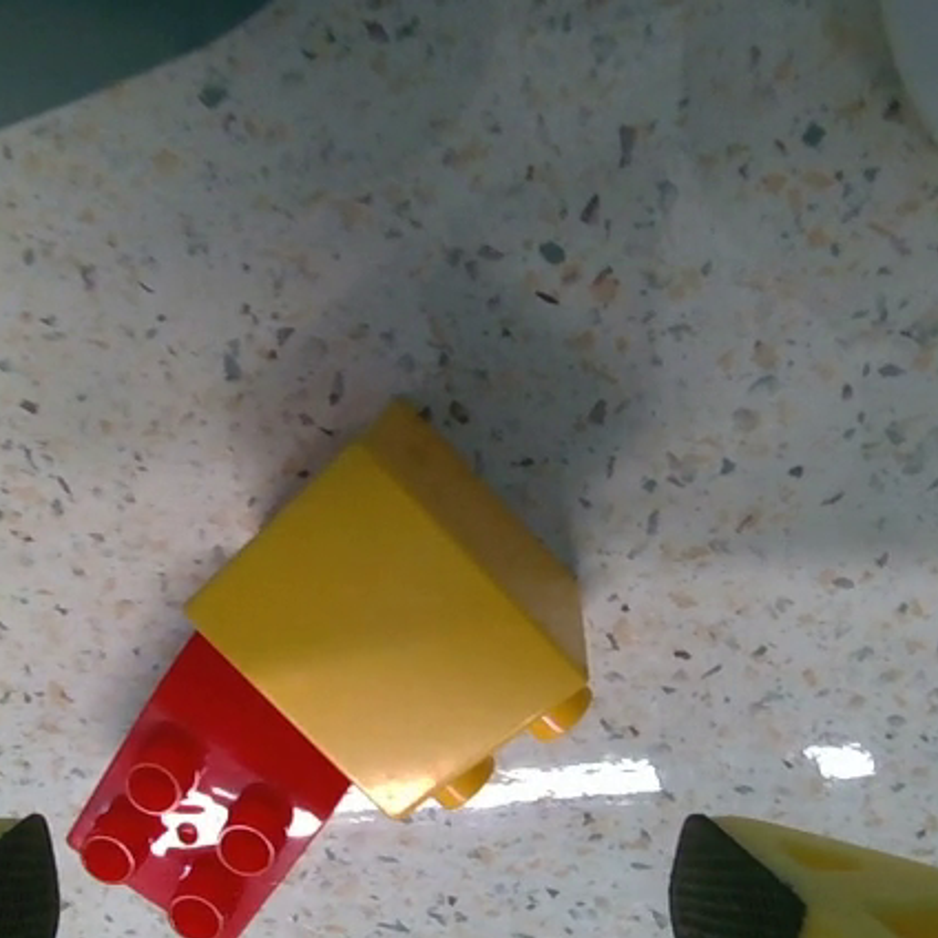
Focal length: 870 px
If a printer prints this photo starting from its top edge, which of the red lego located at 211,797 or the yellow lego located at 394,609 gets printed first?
the yellow lego
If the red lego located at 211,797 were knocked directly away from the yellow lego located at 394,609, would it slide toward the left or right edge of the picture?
left
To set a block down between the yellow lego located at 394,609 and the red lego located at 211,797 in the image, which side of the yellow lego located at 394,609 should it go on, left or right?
left
